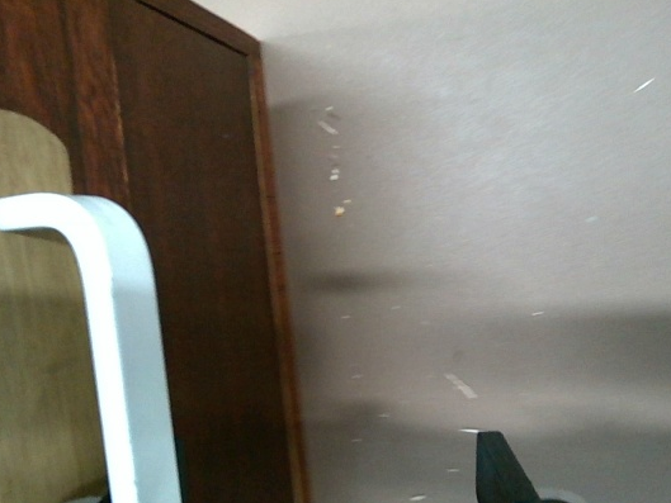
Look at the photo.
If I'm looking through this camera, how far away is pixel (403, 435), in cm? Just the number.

24.3

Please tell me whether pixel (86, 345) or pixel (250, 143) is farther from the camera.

pixel (250, 143)

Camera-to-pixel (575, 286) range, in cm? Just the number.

20.4

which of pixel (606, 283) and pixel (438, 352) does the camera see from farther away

pixel (438, 352)

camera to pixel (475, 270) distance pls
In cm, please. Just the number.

22.2

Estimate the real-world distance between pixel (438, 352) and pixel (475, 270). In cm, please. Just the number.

4.4

